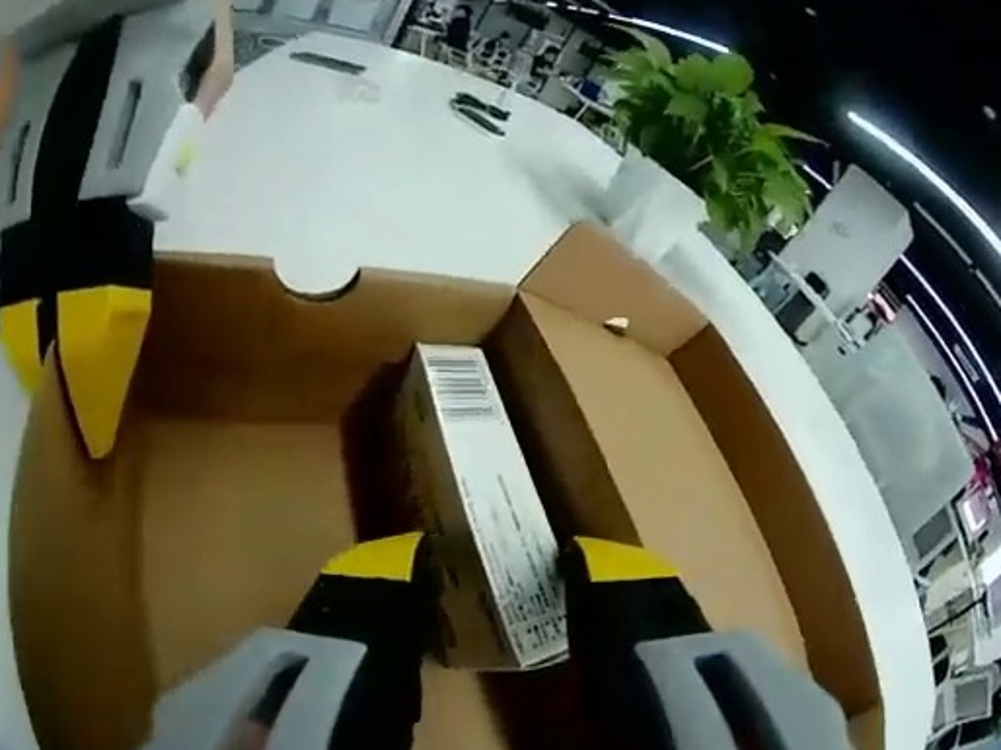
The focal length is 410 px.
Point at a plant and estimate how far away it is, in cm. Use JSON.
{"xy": [688, 110], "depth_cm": 39.8}
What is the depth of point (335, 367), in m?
0.150
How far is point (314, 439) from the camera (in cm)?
17.1
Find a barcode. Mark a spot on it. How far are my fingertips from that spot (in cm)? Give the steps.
Where the fingertips would meet: pixel (519, 523), depth: about 12.8 cm
Barcode: pixel (458, 378), depth: about 14.6 cm
Ahead = object depth - fingertip depth = 14.6 - 12.8 = 1.8 cm
Right of the fingertips: about -2.1 cm
Down from the fingertips: about -4.7 cm
Total distance = sqrt(ahead^2 + right^2 + down^2) = sqrt(1.8^2 + (-2.1)^2 + (-4.7)^2) = 5.5 cm
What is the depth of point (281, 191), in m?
0.287
